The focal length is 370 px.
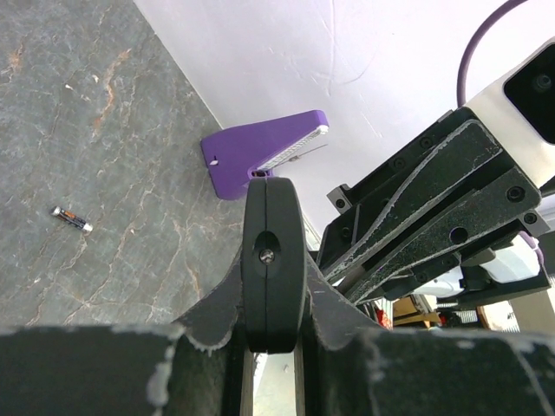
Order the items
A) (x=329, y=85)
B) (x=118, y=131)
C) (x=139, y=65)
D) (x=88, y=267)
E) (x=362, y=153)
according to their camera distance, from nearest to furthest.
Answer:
(x=88, y=267) < (x=118, y=131) < (x=139, y=65) < (x=329, y=85) < (x=362, y=153)

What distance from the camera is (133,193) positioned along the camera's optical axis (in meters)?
0.47

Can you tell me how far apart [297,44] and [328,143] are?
191 millimetres

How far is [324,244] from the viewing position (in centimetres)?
20.8

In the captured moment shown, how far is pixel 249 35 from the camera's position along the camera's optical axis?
64.9cm

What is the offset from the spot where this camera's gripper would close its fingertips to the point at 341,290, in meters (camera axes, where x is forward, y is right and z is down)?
(0.022, 0.030, 0.018)

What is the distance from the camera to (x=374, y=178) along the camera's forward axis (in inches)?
9.01

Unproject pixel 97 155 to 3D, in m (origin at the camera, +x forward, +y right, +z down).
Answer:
(0.446, -0.215, -0.063)

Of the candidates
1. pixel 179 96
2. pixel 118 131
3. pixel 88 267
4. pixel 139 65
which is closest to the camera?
pixel 88 267

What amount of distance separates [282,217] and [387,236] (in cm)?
10.9

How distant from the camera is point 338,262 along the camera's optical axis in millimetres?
172

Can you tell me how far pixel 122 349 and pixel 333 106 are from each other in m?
0.69

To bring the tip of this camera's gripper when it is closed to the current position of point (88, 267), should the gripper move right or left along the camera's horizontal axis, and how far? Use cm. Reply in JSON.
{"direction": "left", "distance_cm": 19.7}

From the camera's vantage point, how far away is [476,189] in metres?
0.18

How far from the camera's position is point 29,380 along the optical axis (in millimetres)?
32

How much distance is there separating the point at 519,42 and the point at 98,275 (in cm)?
66.3

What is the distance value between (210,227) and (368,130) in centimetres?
34.8

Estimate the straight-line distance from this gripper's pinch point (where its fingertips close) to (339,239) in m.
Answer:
0.07

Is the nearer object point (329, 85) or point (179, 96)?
point (179, 96)

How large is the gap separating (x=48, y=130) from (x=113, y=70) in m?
0.15

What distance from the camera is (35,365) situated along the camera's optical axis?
33mm

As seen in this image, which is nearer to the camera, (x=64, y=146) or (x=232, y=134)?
(x=64, y=146)

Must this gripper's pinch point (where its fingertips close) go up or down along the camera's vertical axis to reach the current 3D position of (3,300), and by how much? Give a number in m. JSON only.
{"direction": "down", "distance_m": 0.059}

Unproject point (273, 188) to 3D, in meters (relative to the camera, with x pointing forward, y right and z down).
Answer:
(0.082, -0.001, -0.004)

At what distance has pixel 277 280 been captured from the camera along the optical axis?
7.6cm

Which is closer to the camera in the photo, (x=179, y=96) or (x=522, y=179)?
(x=522, y=179)

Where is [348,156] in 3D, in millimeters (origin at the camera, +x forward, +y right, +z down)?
(737, 139, -102)
